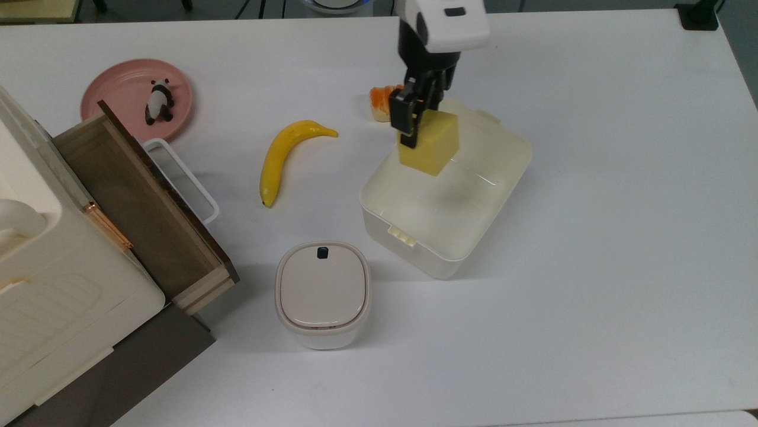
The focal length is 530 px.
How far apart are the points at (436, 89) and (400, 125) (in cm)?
7.7
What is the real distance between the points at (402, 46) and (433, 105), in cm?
12.9
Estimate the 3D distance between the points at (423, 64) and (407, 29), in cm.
4.2
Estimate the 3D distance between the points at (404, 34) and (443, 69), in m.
0.06
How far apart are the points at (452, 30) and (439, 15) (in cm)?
2.1
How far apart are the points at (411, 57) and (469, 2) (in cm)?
9.5
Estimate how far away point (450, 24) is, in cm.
50.9
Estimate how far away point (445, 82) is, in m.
0.67
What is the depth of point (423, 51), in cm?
57.9
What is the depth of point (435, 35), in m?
0.51
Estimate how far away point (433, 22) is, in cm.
50.9
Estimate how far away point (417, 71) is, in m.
0.60
